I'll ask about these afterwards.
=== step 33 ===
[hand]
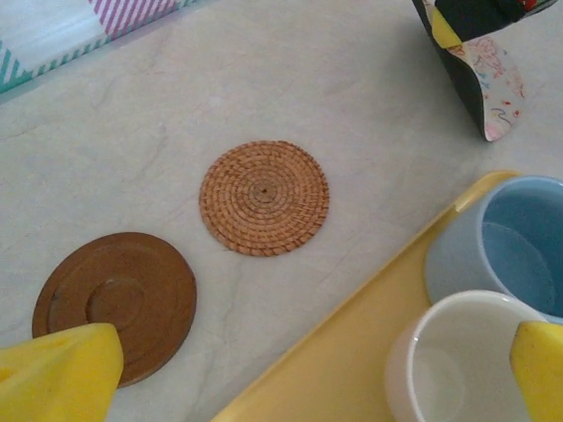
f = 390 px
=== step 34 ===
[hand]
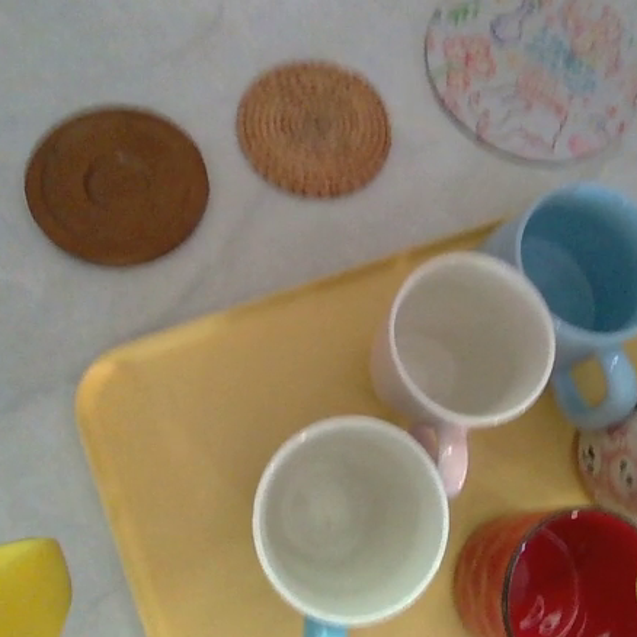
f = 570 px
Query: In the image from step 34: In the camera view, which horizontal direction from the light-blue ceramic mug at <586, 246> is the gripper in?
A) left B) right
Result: A)
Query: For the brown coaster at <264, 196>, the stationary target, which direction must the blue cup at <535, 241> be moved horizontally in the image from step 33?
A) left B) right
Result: A)
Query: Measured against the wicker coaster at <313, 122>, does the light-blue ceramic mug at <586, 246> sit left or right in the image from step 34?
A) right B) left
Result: A)
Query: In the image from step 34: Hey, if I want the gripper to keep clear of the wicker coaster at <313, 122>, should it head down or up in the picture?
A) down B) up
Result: A)
